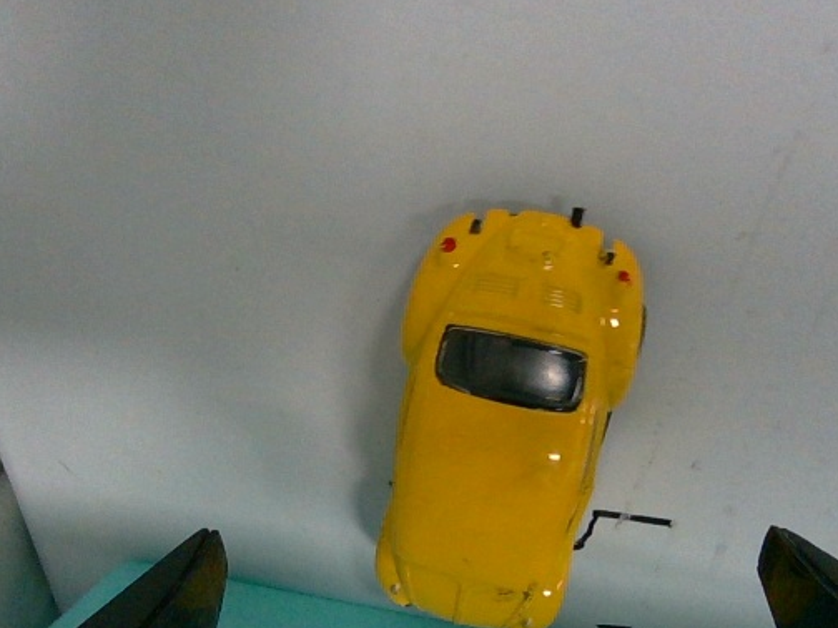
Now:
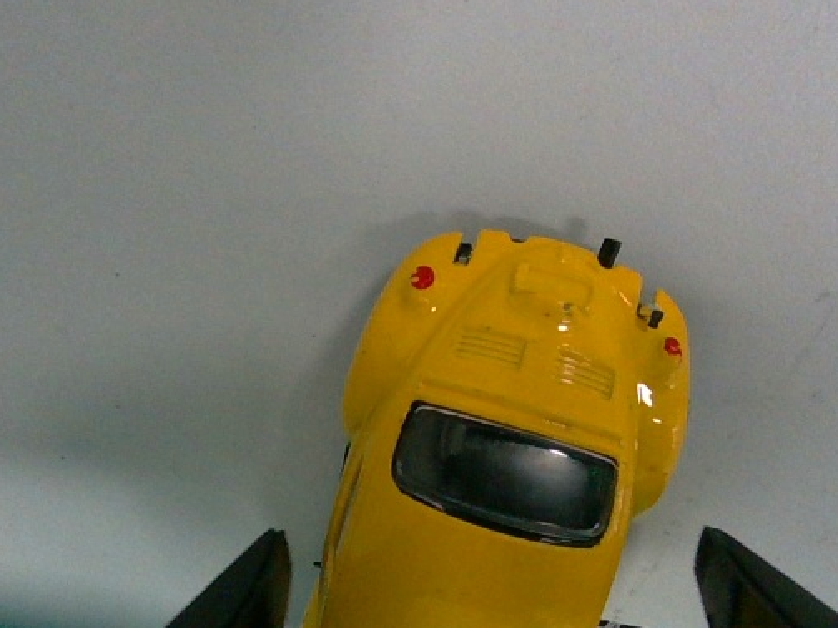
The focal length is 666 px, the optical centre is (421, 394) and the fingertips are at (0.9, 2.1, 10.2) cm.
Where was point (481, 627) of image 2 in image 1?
[500, 474]
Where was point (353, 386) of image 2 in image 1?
[406, 325]
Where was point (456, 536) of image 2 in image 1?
[480, 410]
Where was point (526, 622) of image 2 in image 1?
[532, 466]
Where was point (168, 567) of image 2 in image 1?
[280, 496]
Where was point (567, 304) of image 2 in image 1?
[545, 252]
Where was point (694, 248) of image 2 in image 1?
[643, 208]
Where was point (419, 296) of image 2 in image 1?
[446, 257]
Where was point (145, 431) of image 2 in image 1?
[259, 385]
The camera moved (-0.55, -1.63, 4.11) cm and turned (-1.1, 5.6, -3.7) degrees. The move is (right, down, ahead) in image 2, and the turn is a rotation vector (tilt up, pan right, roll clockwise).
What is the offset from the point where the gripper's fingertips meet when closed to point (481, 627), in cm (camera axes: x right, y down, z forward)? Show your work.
In image 1: (500, 474)
Lens distortion: small
With the camera's turn undone = (500, 474) rotated by (1.1, -5.6, 3.7) degrees = (430, 463)
Disparity in y = 463 - 627 = -164 px
Pixels from centre = 463 - 394 = 69 px
Depth = (focal length * move down - pixels from centre * move ahead) / disparity = (666 * (-1.63) - 69 * 4.11) / (-164) = (-1085.58 - 283.59) / (-164) = -1369.17 / (-164) = 8.3 cm
Right of the camera = (x - centre x) * depth / focal length = (481 - 421) * 8.3 / 666 = 0.7 cm
Down from the camera = (y - centre y) * depth / focal length = (627 - 394) * 8.3 / 666 = 2.9 cm
From the fingertips = (right, down, depth) - fingertips = (0.7, 2.9, 8.3) - (0.9, 2.1, 10.2) = (-0.2, 0.8, -1.9) cm
Between the fingers? yes
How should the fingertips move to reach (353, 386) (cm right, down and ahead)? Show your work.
In image 1: (406, 325)
Lens distortion: small
With the camera's turn undone = (406, 325) rotated by (1.1, -5.6, 3.7) degrees = (345, 309)
Disparity in y = 309 - 386 = -77 px
Pixels from centre = 309 - 394 = -85 px
Depth = (focal length * move down - pixels from centre * move ahead) / disparity = (666 * (-1.63) - (-85) * 4.11) / (-77) = (-1085.58 - (-349.35)) / (-77) = -736.23 / (-77) = 9.6 cm
Right of the camera = (x - centre x) * depth / focal length = (353 - 421) * 9.6 / 666 = -1.0 cm
Down from the camera = (y - centre y) * depth / focal length = (386 - 394) * 9.6 / 666 = -0.1 cm
From the fingertips = (right, down, depth) - fingertips = (-1.0, -0.1, 9.6) - (0.9, 2.1, 10.2) = (-1.9, -2.2, -0.6) cm
Between the fingers? no
